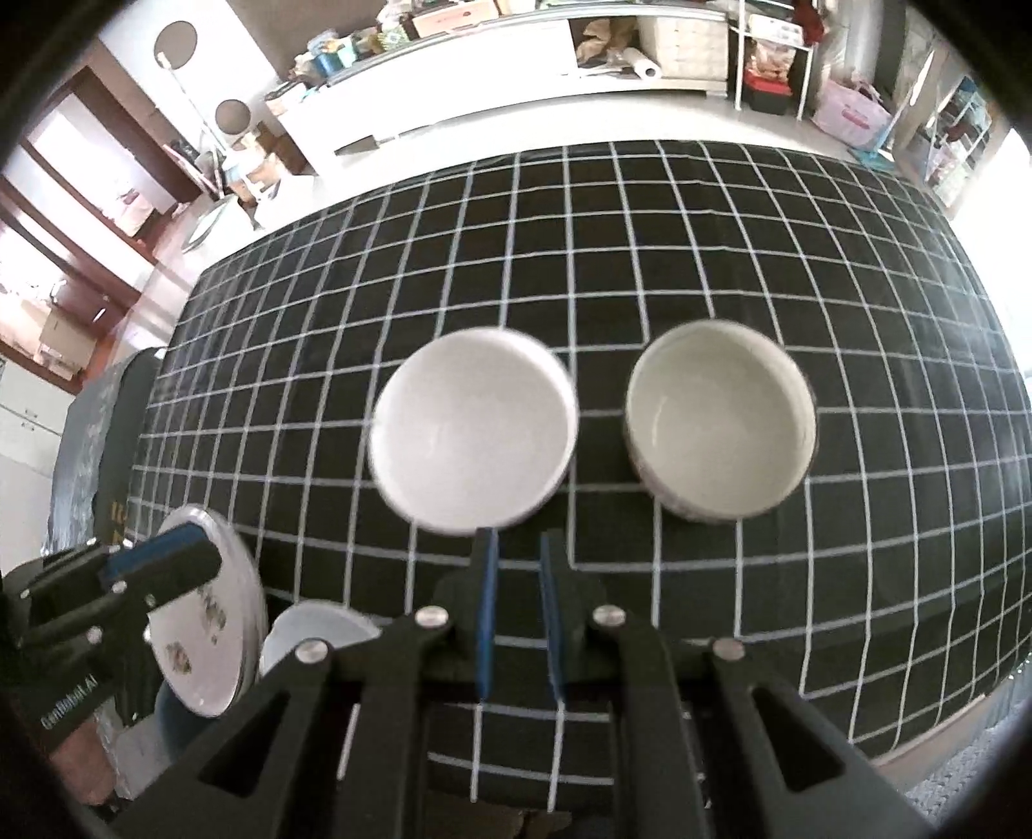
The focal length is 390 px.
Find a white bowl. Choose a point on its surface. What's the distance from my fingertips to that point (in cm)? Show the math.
Where the fingertips would meet: pixel (520, 545), depth ≈ 12.9 cm
White bowl: pixel (475, 430), depth ≈ 22.8 cm
Ahead = object depth - fingertip depth = 22.8 - 12.9 = 9.9 cm
Right of the fingertips ≈ -2.6 cm
Down from the fingertips ≈ -4.0 cm
Straight-line distance = sqrt(ahead^2 + right^2 + down^2) = sqrt(9.9^2 + (-2.6)^2 + (-4.0)^2) = 11.0 cm
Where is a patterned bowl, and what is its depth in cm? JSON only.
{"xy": [720, 420], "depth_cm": 18.2}
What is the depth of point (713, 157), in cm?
30.3
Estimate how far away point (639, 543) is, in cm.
21.9
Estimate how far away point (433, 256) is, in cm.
33.0
